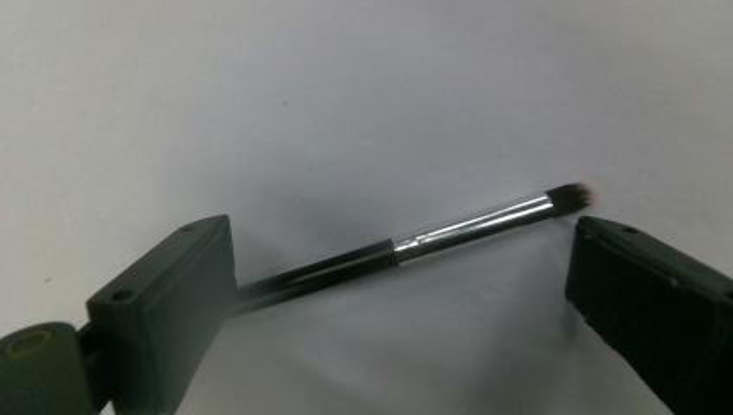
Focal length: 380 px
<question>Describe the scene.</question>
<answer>A slim make-up brush with a black handle and a shiny silver metal section lies diagonally on a plain, pale surface. Its dark bristles have a pinkish tip and point to the right. Two dark gripper fingers reach in from the lower left and lower right.</answer>
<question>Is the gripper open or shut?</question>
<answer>Open</answer>
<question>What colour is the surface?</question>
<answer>The surface is a pale greyish white.</answer>
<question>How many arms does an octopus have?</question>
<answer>Eight</answer>
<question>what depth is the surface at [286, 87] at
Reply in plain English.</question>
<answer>Depth: 108 millimetres.</answer>
